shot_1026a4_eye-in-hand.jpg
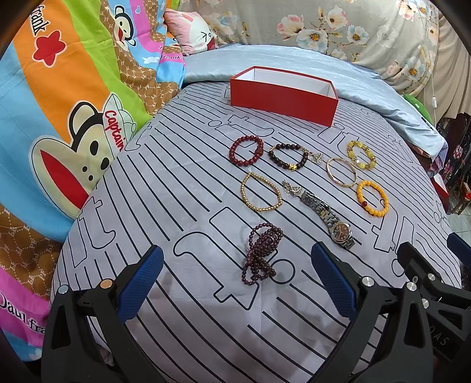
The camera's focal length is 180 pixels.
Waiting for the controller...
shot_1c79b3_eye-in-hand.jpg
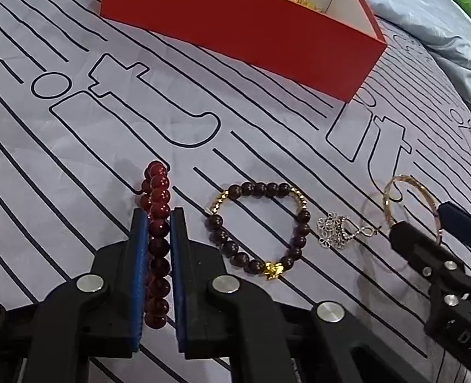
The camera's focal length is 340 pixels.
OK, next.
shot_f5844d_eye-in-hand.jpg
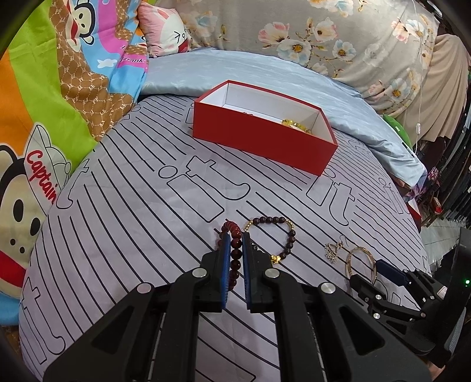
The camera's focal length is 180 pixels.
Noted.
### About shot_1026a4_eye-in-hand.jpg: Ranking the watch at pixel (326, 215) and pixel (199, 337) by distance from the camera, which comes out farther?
The watch at pixel (326, 215).

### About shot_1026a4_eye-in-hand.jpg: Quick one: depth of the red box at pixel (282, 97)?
322 millimetres.

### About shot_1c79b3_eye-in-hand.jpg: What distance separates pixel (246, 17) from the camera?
223 millimetres.

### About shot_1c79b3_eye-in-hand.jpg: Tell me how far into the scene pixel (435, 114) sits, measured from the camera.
340 millimetres.

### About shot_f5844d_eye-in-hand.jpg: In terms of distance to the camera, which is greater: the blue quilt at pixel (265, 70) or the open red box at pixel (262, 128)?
The blue quilt.

